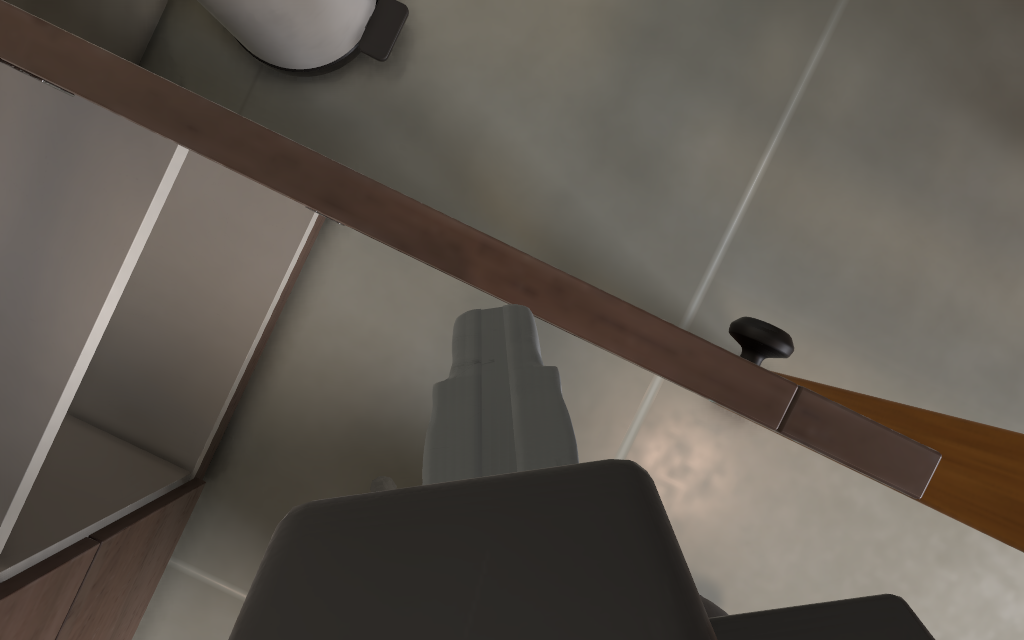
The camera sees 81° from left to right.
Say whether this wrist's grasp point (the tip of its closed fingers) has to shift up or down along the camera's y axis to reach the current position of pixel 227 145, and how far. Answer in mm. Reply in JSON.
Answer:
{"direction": "up", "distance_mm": 63}

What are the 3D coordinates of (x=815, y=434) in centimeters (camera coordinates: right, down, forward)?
(10.3, 3.9, 20.5)

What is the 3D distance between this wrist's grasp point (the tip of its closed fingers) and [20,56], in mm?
189

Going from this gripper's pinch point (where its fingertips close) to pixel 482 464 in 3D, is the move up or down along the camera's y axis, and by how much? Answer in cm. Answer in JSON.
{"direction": "down", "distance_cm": 2.1}

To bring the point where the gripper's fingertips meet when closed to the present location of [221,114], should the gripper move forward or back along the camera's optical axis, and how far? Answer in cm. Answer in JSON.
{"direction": "forward", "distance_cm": 3.4}

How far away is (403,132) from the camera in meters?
0.974

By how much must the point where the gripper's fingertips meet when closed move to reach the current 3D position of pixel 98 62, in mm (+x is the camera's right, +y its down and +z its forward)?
(-135, -91, 34)

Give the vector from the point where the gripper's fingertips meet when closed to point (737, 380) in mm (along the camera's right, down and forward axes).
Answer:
(81, 17, 36)

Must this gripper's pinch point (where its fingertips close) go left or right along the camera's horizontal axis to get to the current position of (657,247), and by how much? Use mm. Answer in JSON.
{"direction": "right", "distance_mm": 241}

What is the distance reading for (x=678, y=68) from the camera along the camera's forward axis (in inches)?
38.25

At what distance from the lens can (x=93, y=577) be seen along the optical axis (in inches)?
27.58

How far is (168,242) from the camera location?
890 millimetres

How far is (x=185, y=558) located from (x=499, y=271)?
1.033 m

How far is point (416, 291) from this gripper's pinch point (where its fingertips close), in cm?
82.7

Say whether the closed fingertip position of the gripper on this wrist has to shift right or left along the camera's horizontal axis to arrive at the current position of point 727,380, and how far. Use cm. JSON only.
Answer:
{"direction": "right", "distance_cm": 7.8}

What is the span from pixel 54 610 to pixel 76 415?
0.338 meters

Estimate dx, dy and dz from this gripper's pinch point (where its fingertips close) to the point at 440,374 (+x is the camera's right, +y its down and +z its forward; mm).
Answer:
(-112, 85, 814)

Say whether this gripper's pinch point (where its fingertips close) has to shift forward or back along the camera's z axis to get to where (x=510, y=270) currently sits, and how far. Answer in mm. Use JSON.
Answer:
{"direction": "forward", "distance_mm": 35}

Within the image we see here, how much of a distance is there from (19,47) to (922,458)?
0.336 meters

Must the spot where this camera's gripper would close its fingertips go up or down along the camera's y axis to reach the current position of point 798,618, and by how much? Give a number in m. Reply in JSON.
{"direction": "down", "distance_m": 0.025}
